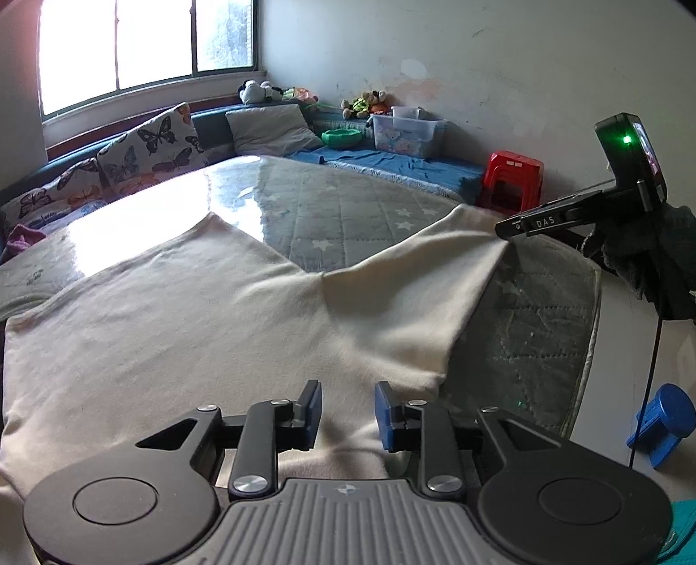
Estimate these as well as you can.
Can you tell me whether point 279,72 or point 403,469 is closer to the camera? Answer in JSON.
Answer:
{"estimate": "point 403,469"}
The quilted table seen at 539,332 from point 403,469, distance? Use cm. Answer in JSON.
Answer:
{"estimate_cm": 15.5}
How far off is the quilted table seen at 539,332 from whoever took this picture? Use cm. Answer in JSON.
Answer:
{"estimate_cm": 22.6}
point 118,174 vs point 120,359, which is further away
Answer in JSON.
Answer:
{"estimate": "point 118,174"}
Tell me the distance from the viewpoint to point 541,170. Use cm. Answer in JSON.
Answer:
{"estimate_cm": 157.4}
